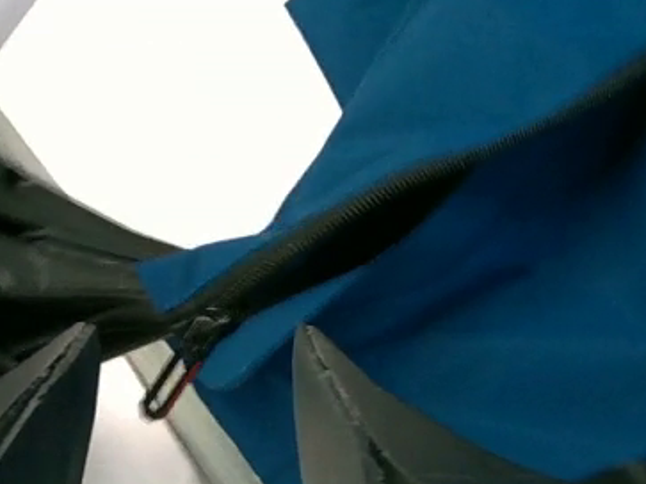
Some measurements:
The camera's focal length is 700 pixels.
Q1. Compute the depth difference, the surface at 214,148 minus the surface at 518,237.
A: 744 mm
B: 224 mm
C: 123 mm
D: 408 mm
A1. B

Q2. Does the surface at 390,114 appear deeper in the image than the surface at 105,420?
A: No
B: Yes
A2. A

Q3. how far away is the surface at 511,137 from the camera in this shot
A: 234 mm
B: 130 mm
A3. A

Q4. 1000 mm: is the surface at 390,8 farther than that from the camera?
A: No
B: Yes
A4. A

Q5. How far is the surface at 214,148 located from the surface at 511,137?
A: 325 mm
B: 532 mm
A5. A

